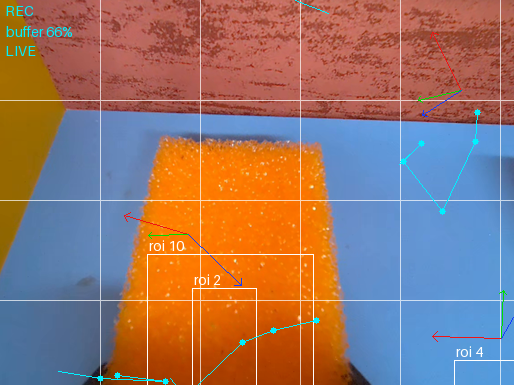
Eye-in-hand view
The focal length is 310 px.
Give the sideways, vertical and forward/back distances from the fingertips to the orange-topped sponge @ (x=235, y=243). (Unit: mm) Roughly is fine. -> right by 5 millimetres, up by 31 millimetres and forward by 25 millimetres
